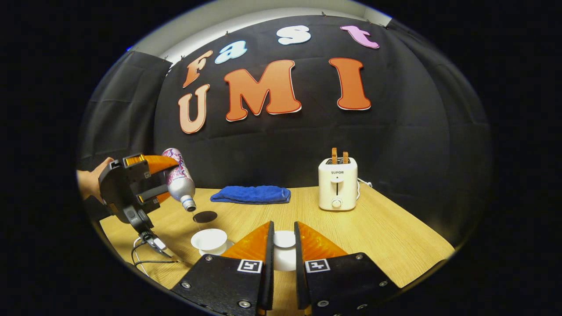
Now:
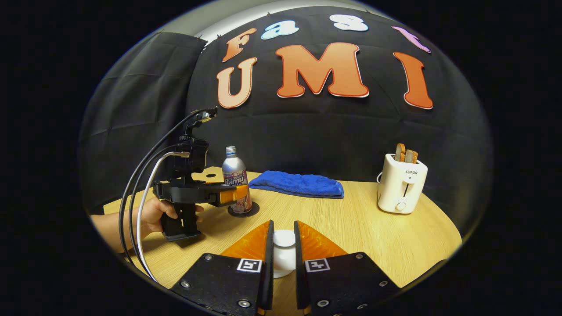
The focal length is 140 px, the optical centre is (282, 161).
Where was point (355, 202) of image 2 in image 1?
[299, 205]
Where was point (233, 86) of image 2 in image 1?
[191, 112]
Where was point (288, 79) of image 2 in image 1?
[233, 104]
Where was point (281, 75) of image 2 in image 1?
[228, 101]
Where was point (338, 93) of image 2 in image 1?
[275, 111]
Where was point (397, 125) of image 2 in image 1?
[333, 131]
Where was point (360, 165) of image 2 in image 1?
[304, 172]
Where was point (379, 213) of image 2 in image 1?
[320, 212]
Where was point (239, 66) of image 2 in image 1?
[196, 92]
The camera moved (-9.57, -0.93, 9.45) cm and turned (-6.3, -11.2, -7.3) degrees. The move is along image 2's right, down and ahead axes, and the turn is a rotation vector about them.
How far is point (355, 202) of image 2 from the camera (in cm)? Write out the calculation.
In image 1: (299, 205)
Lens distortion: too large to triangulate
Depth ≈ 38.2 cm
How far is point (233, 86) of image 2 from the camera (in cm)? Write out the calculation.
In image 1: (191, 112)
Lens distortion: too large to triangulate
Depth ≈ 63.1 cm
